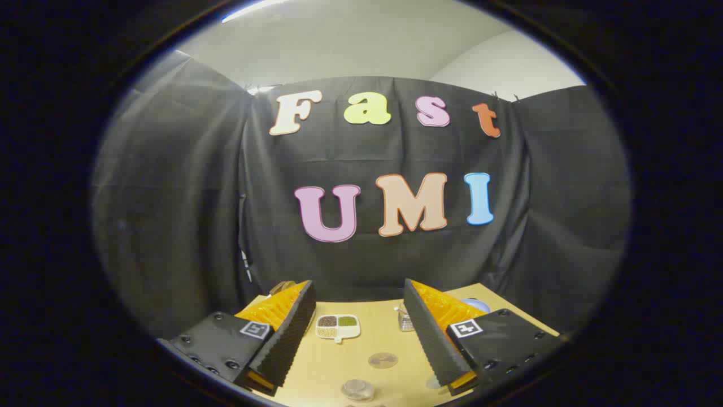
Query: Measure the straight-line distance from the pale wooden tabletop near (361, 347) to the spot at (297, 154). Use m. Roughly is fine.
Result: approximately 0.95 m
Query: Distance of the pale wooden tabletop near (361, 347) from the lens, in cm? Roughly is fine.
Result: approximately 42 cm
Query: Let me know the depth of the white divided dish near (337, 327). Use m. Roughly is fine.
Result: approximately 0.53 m
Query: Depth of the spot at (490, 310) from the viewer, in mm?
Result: approximately 483 mm
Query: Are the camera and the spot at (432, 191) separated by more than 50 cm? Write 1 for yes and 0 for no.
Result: 1
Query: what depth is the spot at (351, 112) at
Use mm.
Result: approximately 826 mm
